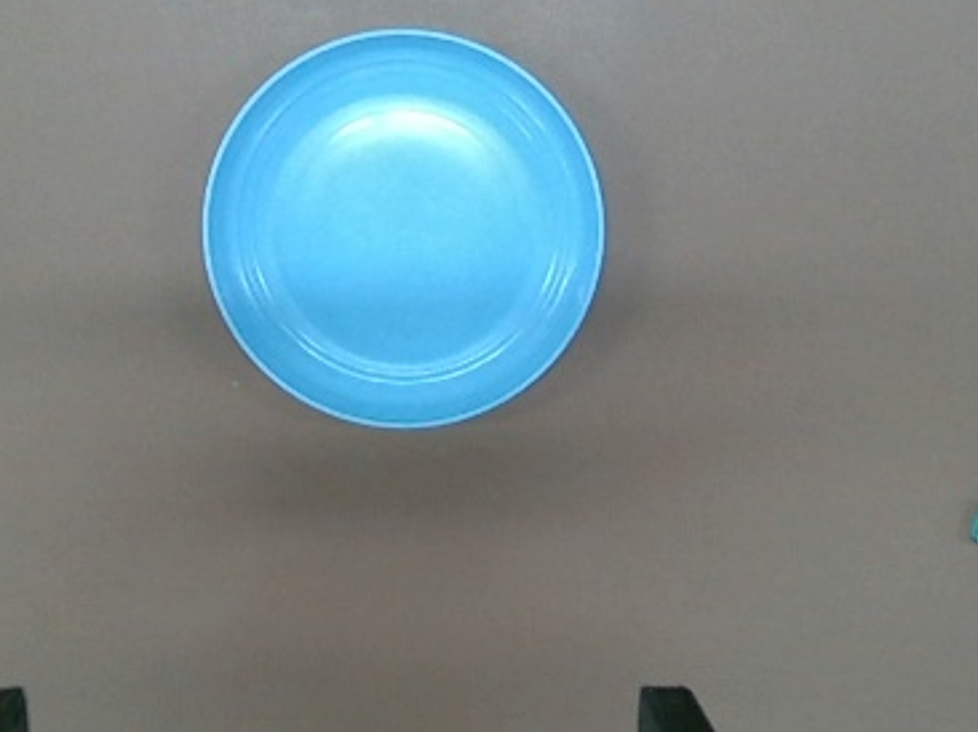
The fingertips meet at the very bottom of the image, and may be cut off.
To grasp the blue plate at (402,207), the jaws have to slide right.
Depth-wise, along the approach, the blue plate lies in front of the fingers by 14.6 inches.
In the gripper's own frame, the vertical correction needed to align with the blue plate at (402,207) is 3.4 inches up.
